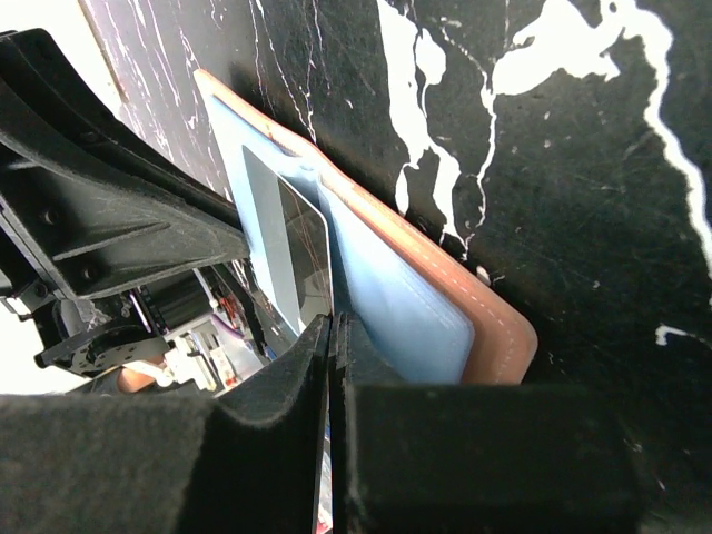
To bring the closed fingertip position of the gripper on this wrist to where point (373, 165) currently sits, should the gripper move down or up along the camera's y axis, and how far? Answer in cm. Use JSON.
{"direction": "up", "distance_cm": 4.3}

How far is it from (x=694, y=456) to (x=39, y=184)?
21.7 cm

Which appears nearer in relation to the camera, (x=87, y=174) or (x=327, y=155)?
(x=327, y=155)

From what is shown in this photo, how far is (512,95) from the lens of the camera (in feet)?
0.216

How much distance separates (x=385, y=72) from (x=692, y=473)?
88mm

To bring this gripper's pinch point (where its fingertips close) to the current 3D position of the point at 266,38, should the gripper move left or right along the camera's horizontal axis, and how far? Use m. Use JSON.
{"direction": "left", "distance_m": 0.018}

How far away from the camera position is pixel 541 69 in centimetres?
6.0

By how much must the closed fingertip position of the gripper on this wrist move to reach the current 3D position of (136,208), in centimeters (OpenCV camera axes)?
(-8.3, -4.3, 3.0)

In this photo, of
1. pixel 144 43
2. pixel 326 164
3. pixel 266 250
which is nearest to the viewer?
pixel 326 164

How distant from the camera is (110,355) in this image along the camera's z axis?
1.179ft

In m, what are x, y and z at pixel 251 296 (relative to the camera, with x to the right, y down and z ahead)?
(-0.083, 0.020, 0.346)

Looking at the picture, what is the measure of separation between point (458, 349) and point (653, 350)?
0.037m

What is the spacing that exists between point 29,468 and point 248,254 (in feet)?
0.561

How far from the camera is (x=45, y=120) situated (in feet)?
0.581

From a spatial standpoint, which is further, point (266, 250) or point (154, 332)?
point (154, 332)

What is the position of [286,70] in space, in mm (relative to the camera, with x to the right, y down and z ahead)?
(-20, -56, 122)

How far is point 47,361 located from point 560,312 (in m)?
0.385

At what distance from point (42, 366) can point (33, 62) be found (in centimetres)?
26.0

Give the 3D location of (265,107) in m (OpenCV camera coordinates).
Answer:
(-0.031, -0.055, 0.147)

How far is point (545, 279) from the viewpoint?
7.6 cm

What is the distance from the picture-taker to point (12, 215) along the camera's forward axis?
0.549 ft

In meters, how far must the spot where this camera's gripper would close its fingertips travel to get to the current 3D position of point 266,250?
0.048

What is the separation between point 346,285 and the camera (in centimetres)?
13.2

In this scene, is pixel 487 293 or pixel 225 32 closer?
pixel 487 293

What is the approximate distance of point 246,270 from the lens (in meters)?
0.323

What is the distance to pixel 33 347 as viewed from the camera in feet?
1.145

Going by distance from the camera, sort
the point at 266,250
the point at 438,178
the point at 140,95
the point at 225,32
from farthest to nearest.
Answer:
the point at 140,95 → the point at 266,250 → the point at 225,32 → the point at 438,178
